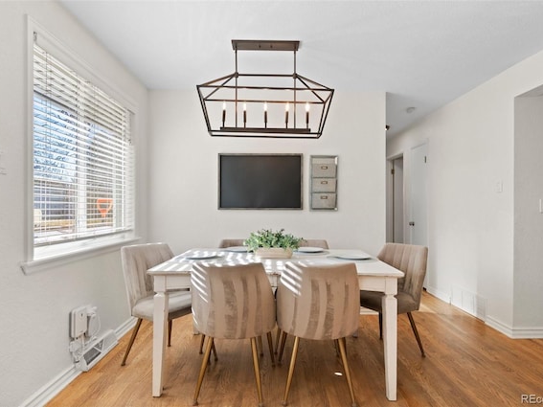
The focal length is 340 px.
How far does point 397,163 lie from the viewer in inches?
245

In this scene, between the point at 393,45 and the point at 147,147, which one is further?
the point at 147,147

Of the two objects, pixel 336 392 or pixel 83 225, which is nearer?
pixel 336 392

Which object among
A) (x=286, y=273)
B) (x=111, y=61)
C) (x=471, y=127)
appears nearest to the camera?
(x=286, y=273)

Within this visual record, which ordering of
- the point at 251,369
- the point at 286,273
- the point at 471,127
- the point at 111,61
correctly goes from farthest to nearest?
1. the point at 471,127
2. the point at 111,61
3. the point at 251,369
4. the point at 286,273

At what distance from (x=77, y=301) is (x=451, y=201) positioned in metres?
3.95

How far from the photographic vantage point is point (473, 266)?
3622 millimetres

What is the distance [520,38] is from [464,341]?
8.02 ft

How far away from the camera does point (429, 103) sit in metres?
4.14

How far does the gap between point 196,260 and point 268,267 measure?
0.53m

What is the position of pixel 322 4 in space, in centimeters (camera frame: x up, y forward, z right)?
(126, 216, 32)

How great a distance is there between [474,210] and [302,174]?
188 cm

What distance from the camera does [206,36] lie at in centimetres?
258

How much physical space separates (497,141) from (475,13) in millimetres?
1474

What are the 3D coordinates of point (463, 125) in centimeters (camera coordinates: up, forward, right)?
(88, 385, 218)

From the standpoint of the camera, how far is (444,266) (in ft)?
13.8

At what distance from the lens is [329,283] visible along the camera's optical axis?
1879 millimetres

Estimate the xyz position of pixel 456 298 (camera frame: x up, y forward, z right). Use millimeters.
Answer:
(-1089, 3892, 2124)

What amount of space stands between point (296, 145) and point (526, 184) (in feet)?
7.17

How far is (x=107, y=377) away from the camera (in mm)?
2263

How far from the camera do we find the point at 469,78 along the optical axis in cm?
331

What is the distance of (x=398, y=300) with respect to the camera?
2.47 m

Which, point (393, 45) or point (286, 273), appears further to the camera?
point (393, 45)
